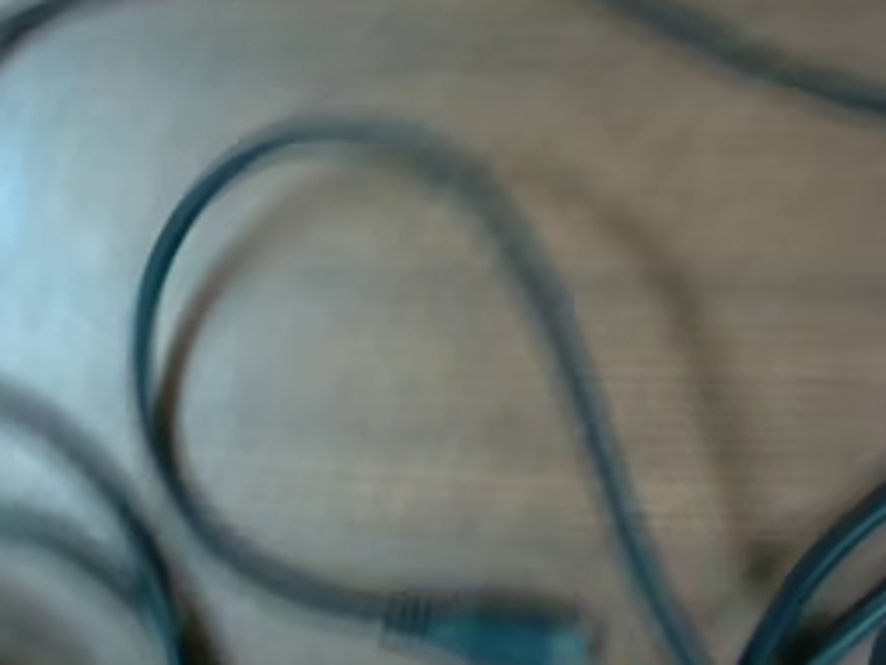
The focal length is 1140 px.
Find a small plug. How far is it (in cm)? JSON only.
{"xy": [516, 635], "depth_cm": 25.0}
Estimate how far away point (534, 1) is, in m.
0.263
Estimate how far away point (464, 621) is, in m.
0.254
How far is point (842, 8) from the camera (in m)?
0.242
